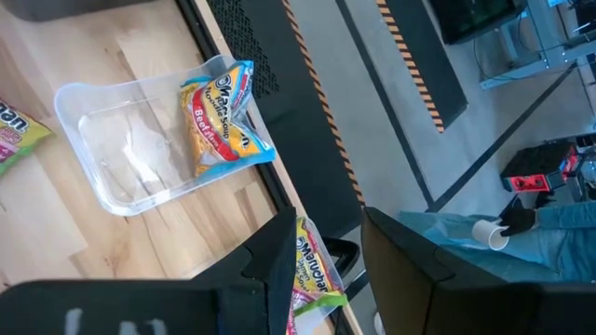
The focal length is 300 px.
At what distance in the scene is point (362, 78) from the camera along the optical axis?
1709 mm

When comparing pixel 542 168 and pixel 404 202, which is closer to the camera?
pixel 404 202

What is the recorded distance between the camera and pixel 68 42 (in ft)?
1.152

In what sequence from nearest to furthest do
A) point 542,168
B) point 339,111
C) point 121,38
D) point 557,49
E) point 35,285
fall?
point 35,285 → point 121,38 → point 339,111 → point 557,49 → point 542,168

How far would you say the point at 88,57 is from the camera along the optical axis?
36.0cm

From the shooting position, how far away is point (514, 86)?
8.879 feet

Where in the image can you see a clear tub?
(121, 171)

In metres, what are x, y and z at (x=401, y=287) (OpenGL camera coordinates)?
(0.024, -0.029, -0.072)

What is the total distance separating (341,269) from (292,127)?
995mm

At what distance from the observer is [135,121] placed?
1.242 feet

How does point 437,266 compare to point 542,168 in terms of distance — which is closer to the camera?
point 437,266

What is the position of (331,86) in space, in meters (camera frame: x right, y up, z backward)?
(0.150, 0.431, -1.576)

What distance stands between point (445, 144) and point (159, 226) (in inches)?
79.95

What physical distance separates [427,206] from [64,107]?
1861mm

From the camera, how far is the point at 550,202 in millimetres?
2609

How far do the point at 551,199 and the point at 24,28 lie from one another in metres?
3.393

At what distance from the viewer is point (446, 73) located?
2.129 m

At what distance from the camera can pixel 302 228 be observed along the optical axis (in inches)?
15.51
